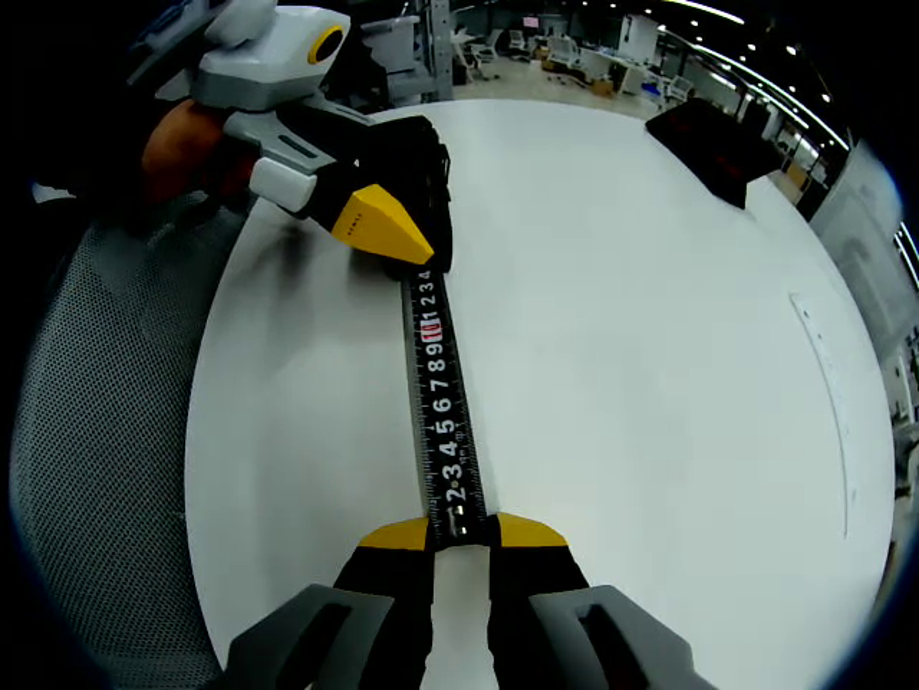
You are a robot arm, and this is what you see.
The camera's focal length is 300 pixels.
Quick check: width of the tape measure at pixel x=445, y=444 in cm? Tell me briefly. Best guess: 2.3 cm.
